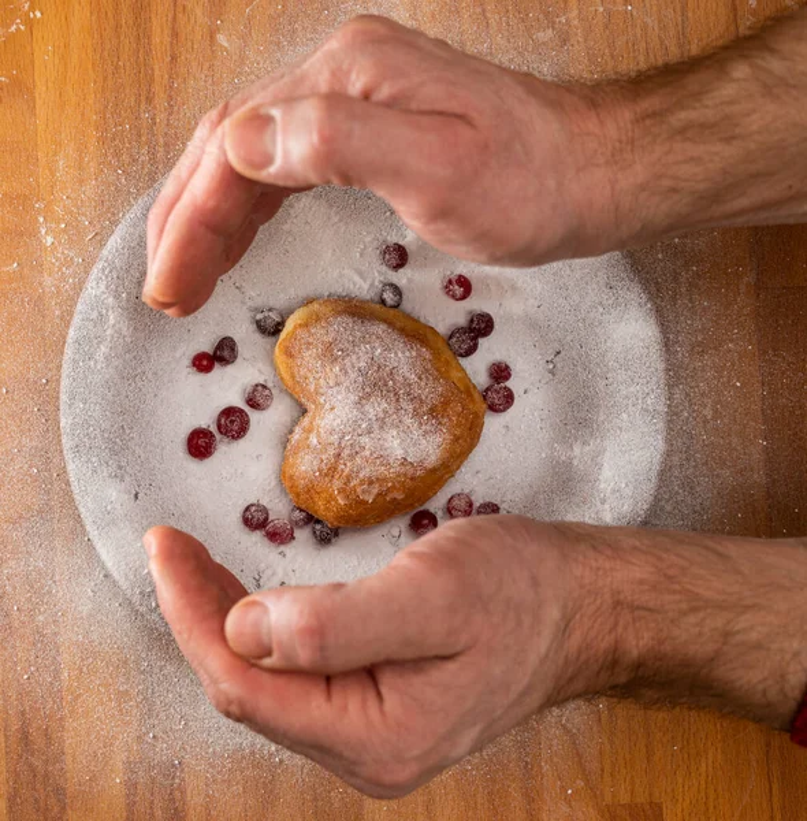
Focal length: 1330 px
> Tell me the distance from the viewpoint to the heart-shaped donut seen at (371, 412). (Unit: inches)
19.4 inches
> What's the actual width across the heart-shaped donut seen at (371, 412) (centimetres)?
8.1 centimetres
